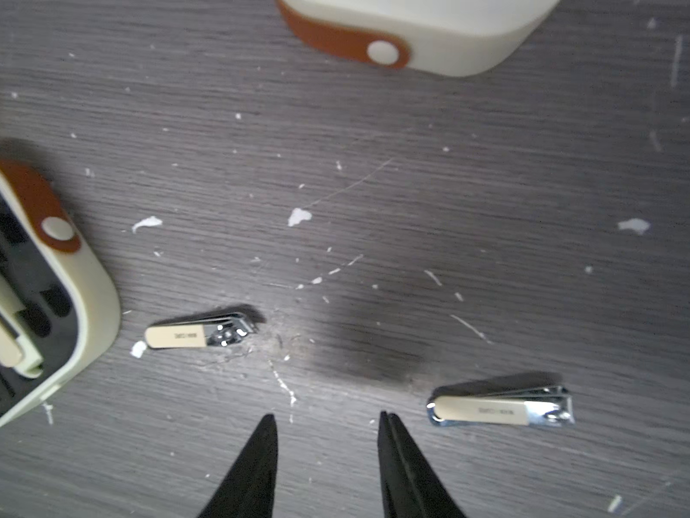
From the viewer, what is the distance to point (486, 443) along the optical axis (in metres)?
0.13

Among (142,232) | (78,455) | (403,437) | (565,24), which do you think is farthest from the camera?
(78,455)

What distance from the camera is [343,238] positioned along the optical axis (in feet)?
0.43

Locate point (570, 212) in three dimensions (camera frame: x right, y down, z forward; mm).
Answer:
(91, -18, 119)

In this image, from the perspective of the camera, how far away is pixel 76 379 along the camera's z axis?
154 millimetres

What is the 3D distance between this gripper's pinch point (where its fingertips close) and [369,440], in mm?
56

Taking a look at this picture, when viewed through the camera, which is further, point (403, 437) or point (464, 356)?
point (464, 356)

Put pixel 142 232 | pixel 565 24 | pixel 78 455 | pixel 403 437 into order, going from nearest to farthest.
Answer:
pixel 403 437, pixel 565 24, pixel 142 232, pixel 78 455

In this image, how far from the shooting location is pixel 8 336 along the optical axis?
0.13 metres

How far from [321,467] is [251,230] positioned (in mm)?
114

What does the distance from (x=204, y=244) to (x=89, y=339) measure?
2.62 inches

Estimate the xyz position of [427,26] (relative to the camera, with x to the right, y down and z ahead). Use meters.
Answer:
(0.026, -0.068, 0.092)

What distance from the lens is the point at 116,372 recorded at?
151 mm

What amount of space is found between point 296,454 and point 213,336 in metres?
0.07

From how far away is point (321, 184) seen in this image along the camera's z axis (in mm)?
128

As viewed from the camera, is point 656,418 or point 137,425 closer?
point 656,418

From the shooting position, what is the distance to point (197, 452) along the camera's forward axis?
5.96 inches

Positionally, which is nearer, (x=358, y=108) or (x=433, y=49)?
(x=433, y=49)

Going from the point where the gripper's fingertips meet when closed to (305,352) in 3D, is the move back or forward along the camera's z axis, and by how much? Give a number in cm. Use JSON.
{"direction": "forward", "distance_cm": 4.3}

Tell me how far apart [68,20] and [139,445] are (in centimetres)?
19.9

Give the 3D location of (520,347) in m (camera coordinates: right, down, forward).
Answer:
(0.076, 0.036, 0.127)

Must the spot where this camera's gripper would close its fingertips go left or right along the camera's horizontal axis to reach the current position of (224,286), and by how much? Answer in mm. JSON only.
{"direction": "left", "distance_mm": 57}

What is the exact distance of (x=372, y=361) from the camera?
135 millimetres

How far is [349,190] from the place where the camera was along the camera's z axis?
5.01 inches

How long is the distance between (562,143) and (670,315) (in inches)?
3.09

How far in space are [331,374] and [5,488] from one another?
213mm

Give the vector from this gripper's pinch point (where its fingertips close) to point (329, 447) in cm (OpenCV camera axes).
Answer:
(-0.7, 3.6, 4.7)
